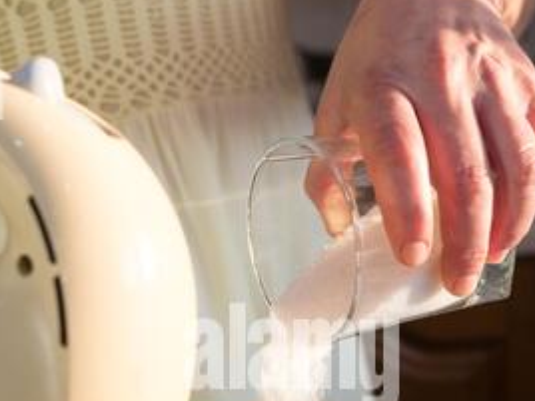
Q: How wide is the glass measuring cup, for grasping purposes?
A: roughly 60 millimetres
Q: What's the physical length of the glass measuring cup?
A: I'd say 95 millimetres.
